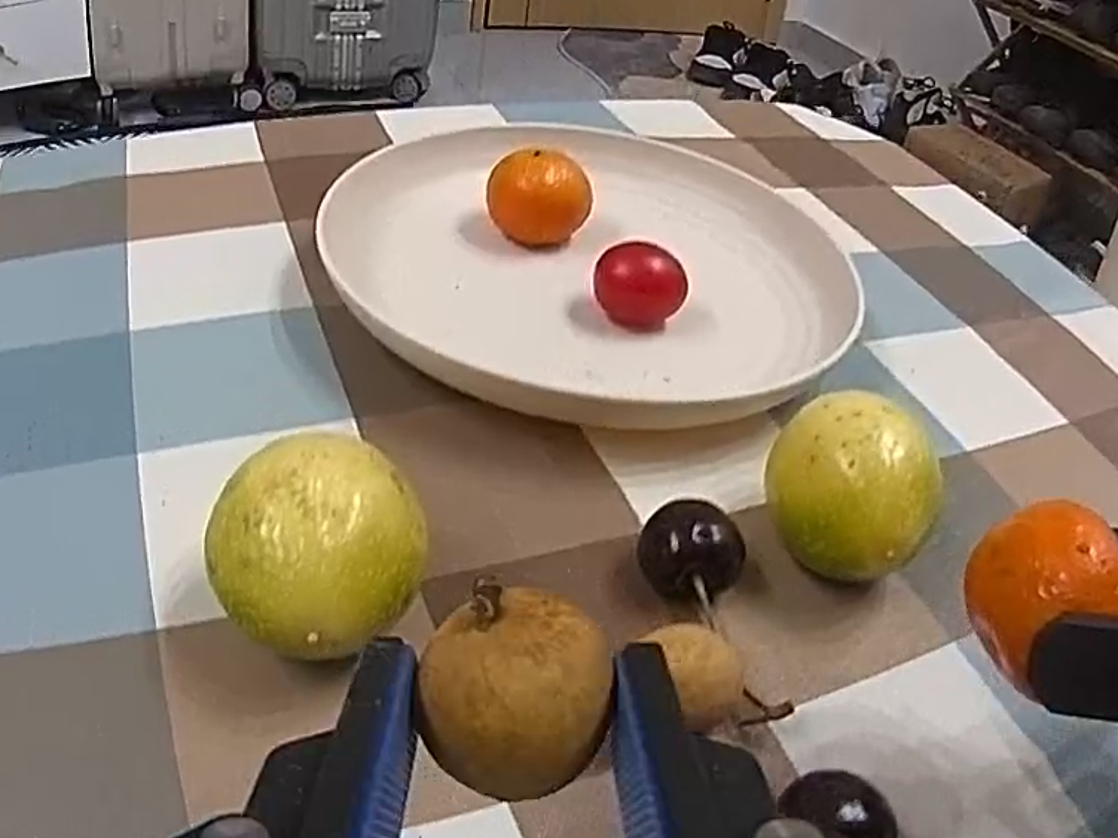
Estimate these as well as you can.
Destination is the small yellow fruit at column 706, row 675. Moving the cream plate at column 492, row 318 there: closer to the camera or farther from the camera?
Closer.
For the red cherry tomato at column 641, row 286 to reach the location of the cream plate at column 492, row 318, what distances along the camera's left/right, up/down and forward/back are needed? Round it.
2 in to the left, then 0 in down, then 0 in forward.
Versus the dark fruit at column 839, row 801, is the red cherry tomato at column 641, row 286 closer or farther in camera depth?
Farther.
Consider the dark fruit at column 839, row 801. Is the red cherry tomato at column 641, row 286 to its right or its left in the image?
Left.
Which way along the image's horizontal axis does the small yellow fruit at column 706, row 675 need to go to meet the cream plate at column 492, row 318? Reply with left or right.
Left.
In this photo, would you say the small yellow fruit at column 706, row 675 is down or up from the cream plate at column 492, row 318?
Down.
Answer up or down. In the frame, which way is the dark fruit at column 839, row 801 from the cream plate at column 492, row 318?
Down.
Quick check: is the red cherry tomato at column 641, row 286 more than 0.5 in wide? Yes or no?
Yes.
